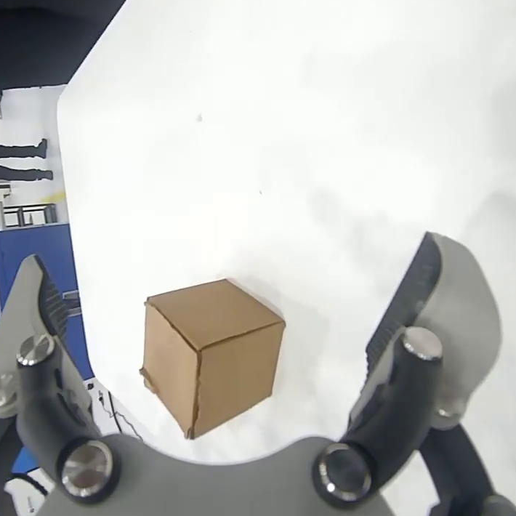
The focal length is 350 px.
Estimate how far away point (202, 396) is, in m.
0.238
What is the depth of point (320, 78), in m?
0.219
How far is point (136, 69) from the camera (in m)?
0.400
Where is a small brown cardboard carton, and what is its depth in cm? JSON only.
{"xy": [212, 342], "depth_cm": 23.1}
